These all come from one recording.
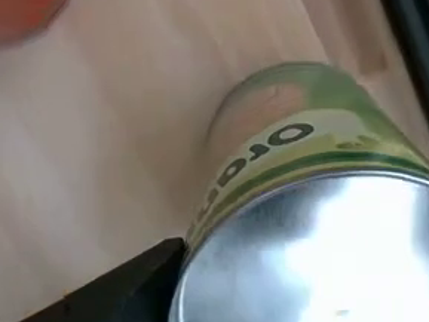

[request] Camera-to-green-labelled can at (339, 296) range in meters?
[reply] 0.093 m
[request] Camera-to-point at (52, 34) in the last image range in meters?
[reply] 0.188 m
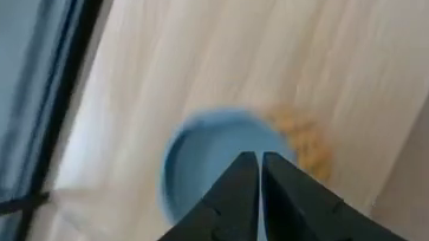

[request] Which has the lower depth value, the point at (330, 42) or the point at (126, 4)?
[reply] The point at (330, 42)
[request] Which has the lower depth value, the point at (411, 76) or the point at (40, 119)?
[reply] The point at (411, 76)
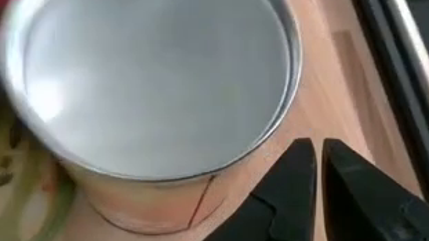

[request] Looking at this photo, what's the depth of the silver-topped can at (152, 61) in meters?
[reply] 0.111 m
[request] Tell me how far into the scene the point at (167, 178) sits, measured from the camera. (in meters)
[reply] 0.101 m
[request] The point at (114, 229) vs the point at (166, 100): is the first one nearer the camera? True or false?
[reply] False
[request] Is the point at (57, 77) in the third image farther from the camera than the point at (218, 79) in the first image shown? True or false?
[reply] False
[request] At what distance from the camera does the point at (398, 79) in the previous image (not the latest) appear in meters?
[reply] 0.178 m
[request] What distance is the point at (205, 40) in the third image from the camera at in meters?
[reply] 0.115 m
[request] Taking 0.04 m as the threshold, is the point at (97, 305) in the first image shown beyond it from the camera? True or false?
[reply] True
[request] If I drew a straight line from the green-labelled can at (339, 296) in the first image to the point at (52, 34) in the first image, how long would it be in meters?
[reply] 0.144 m
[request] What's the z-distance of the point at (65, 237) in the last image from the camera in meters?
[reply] 0.189 m
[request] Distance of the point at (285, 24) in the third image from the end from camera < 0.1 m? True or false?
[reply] False
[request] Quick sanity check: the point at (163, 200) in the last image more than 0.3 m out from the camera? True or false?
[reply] False
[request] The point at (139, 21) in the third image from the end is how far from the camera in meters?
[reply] 0.188 m
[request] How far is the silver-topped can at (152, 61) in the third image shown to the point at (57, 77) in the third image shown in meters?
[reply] 0.021 m
